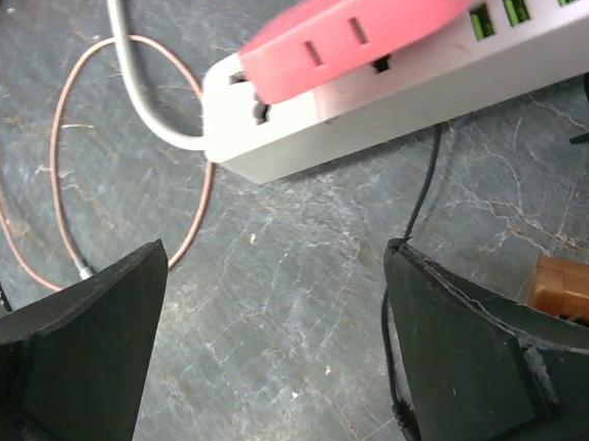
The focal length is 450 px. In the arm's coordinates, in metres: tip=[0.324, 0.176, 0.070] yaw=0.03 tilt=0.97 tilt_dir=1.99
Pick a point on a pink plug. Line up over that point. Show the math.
Pink plug: at (360, 20)
Where the gripper would land: (339, 235)
Error right in the picture ≈ 0.039 m
Error up in the picture ≈ 0.061 m
Picture right, in the arm's axes = (cos(yaw), sin(yaw)) = (cos(0.03), sin(0.03)) = (1.000, 0.030)
Picture up, in the arm's axes = (-sin(yaw), cos(yaw)) = (-0.030, 1.000)
Move = error right · picture right + error up · picture up = 0.039 · (1.000, 0.030) + 0.061 · (-0.030, 1.000) = (0.037, 0.062) m
New position = tip + move = (0.324, 0.176) + (0.037, 0.062) = (0.361, 0.238) m
Distance to move = √(0.037² + 0.062²) = 0.072 m
Lined up already (within 0.02 m)? 0.072 ≥ 0.02, so no
